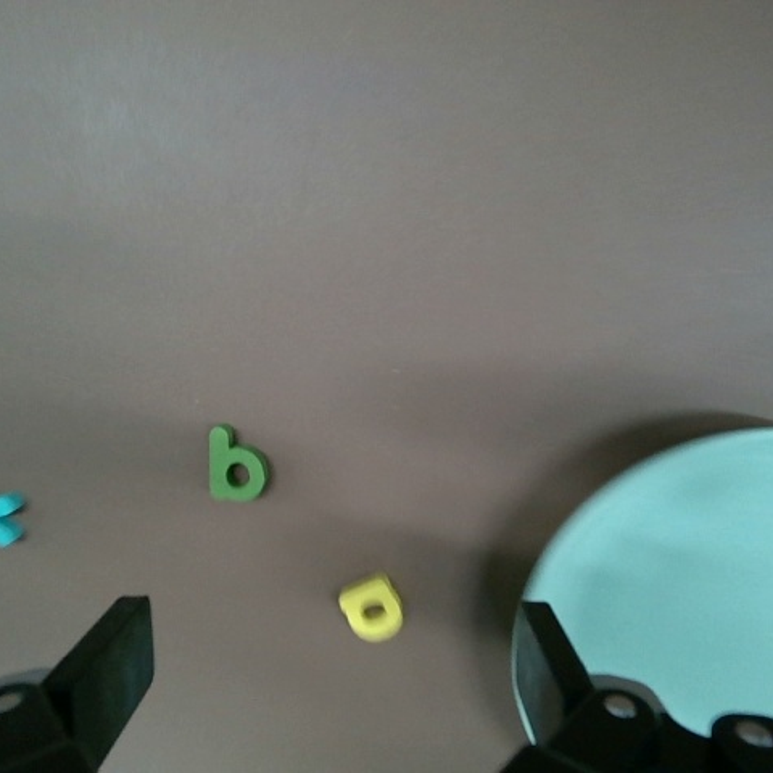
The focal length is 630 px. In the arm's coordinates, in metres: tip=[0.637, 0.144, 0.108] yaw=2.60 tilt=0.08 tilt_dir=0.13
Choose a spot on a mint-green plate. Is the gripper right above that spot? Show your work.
Mint-green plate: pixel (722, 578)
Going straight down, the gripper lands at: (370, 482)
Offset right in the image ≈ 0.151 m
Offset up in the image ≈ -0.041 m
Image right, in the arm's axes = (cos(yaw), sin(yaw)) = (cos(2.60), sin(2.60)) = (-0.857, 0.516)
Image up, in the arm's axes = (-sin(yaw), cos(yaw)) = (-0.516, -0.857)
Move = offset right × image right + offset up × image up = 0.151 × (-0.857, 0.516) + (-0.041) × (-0.516, -0.857) = (-0.108, 0.113) m
New position = tip + move = (0.637, 0.144) + (-0.108, 0.113) = (0.529, 0.257) m
Length of the move = √((-0.108)² + 0.113²) = 0.156 m
Lined up (within 0.02 m)? 0.156 ≥ 0.02, so no
